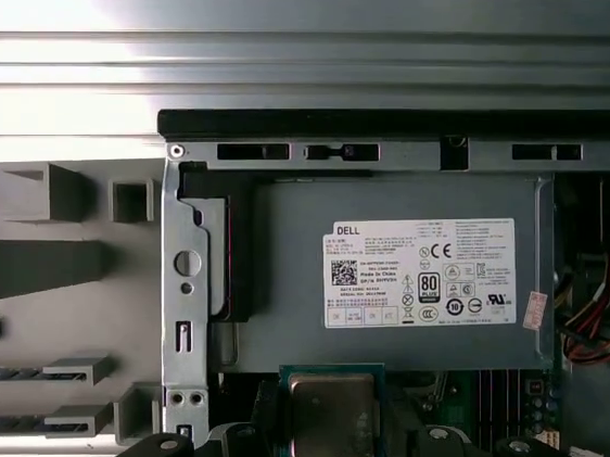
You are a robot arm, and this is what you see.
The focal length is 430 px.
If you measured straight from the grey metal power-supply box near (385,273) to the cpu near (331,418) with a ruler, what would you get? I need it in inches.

2.3 inches.

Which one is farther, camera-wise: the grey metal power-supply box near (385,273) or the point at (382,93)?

The point at (382,93).

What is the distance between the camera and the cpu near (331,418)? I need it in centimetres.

14.6 centimetres.

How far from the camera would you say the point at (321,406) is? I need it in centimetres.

14.7 centimetres.

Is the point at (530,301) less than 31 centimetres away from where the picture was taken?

Yes.

